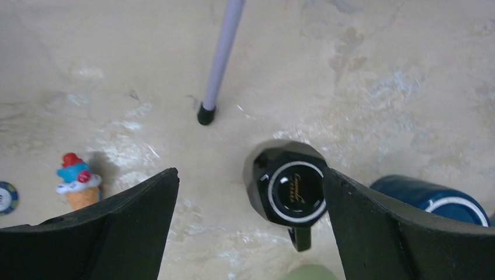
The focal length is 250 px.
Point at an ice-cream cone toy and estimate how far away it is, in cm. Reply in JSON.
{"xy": [79, 186], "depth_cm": 25.6}
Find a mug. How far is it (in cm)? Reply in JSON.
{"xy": [284, 182], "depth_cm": 19.1}
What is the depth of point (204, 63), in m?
0.299
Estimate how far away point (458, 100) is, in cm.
31.5
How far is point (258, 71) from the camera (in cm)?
30.3
